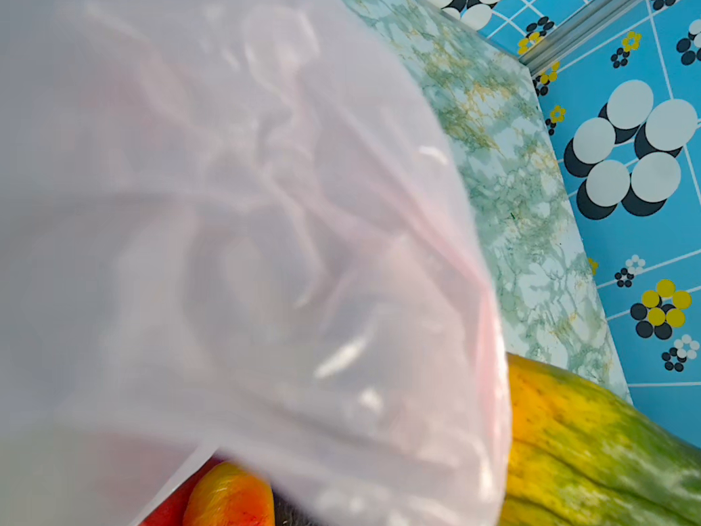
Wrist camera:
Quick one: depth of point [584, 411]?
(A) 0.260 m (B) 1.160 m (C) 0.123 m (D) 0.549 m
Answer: C
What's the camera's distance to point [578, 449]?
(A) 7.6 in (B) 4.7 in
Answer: B
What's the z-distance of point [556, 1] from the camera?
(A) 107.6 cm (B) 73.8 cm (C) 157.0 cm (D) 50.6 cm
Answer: B
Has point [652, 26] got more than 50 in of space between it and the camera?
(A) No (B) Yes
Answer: A
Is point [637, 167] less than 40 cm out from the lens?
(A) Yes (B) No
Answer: B
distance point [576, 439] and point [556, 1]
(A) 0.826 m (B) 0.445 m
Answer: A
